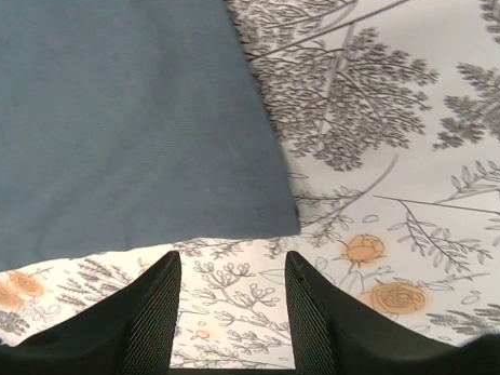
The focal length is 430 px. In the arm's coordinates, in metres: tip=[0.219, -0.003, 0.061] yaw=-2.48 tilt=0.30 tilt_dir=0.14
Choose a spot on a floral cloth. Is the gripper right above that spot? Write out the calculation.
Floral cloth: pixel (416, 64)
Spot straight below the gripper: (263, 171)
Offset right in the image: about 0.050 m
Offset up in the image: about 0.054 m
Image right, in the arm's axes = (cos(yaw), sin(yaw)) = (cos(-2.48), sin(-2.48)) = (-0.789, -0.614)
Image up, in the arm's axes = (-sin(yaw), cos(yaw)) = (0.614, -0.789)
Move = offset right * image right + offset up * image up = 0.050 * (-0.789, -0.614) + 0.054 * (0.614, -0.789) = (-0.006, -0.073) m
Target = tip + move = (0.219, -0.003) + (-0.006, -0.073) = (0.213, -0.076) m
Distance to move = sqrt((-0.006)^2 + (-0.073)^2) = 0.073 m
Lined up (within 0.02 m)? 0.073 >= 0.02, so no
